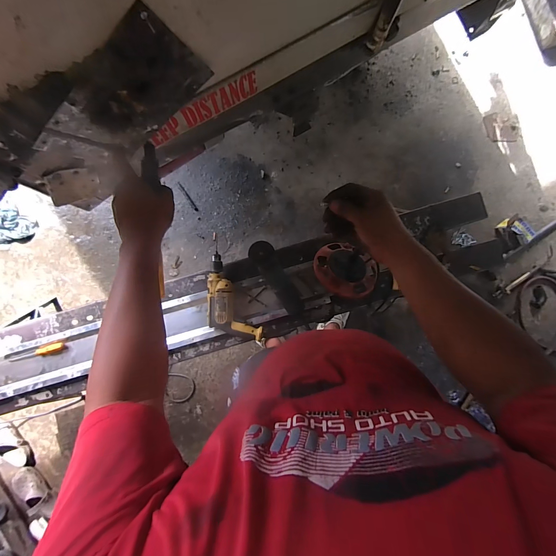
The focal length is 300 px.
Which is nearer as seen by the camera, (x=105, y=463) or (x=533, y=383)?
(x=105, y=463)

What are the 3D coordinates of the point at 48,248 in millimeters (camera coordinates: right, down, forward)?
(-1095, -139, 1420)

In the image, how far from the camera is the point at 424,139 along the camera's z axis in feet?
4.832

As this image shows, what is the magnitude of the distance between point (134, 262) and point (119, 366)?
0.152 meters

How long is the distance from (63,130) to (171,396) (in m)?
1.276

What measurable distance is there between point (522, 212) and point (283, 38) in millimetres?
1563

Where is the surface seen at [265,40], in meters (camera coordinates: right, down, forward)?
(-0.022, -0.394, 0.494)

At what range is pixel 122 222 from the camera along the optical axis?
462 millimetres

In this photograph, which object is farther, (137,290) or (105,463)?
(137,290)

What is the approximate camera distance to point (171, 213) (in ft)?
1.613

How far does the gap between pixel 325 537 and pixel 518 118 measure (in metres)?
1.951

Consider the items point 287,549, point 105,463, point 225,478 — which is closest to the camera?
point 287,549

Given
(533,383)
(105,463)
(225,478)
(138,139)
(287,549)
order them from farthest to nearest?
(138,139) → (533,383) → (105,463) → (225,478) → (287,549)

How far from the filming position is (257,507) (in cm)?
21.0

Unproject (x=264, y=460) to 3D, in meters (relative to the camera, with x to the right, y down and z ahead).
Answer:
(-0.011, 0.154, 0.251)

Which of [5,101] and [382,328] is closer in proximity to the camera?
[5,101]

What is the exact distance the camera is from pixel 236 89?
56.1 cm

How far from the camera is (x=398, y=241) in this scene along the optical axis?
446 mm

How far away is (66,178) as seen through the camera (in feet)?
1.774

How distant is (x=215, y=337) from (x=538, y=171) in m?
1.739

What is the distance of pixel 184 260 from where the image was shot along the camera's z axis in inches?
57.64

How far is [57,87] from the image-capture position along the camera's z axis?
0.417 m

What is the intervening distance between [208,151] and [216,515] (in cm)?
152.9
